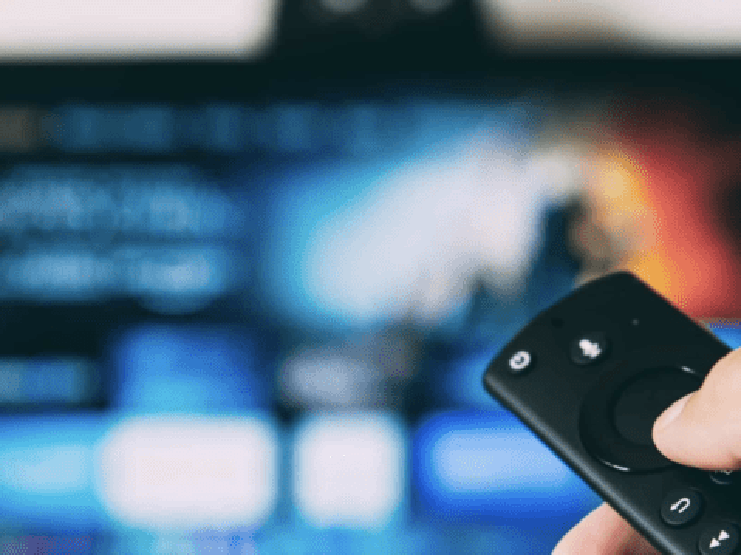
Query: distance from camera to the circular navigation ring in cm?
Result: about 24.3 centimeters
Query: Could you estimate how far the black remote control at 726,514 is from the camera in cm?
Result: about 22.8 centimeters
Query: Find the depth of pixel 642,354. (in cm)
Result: about 25.2 centimeters
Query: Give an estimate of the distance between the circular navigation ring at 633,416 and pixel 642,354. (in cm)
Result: about 1.6 centimeters
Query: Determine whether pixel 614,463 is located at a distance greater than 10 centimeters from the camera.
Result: yes
